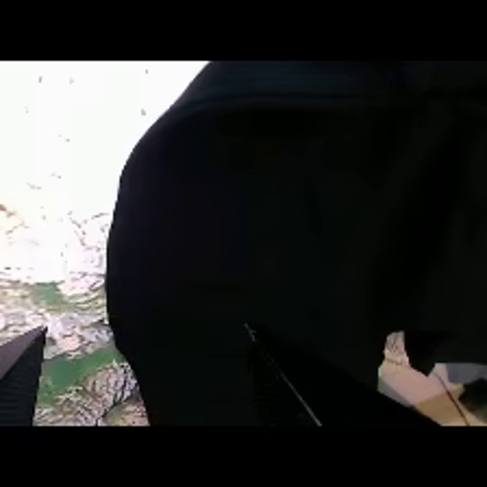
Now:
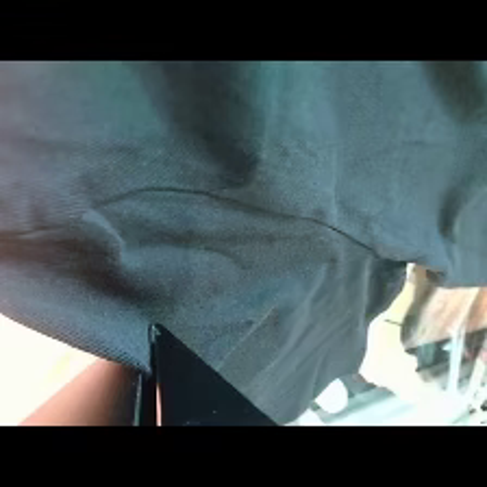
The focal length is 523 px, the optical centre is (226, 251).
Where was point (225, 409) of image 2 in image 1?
on the gripper
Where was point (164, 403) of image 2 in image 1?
on the gripper
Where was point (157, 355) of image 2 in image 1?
on the gripper
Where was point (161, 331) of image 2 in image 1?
on the gripper
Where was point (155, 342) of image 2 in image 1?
on the gripper
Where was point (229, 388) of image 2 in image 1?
on the gripper
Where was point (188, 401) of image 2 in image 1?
on the gripper
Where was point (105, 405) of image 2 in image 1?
on the gripper
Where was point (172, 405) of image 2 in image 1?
on the gripper
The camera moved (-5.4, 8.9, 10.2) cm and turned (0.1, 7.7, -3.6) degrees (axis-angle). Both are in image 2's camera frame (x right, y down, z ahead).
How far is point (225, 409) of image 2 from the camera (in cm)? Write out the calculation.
In image 1: it moves with the camera, so can't triangulate
Depth by eye ≈ 10.5 cm
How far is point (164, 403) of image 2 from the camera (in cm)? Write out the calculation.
In image 1: it moves with the camera, so can't triangulate
Depth by eye ≈ 11.1 cm
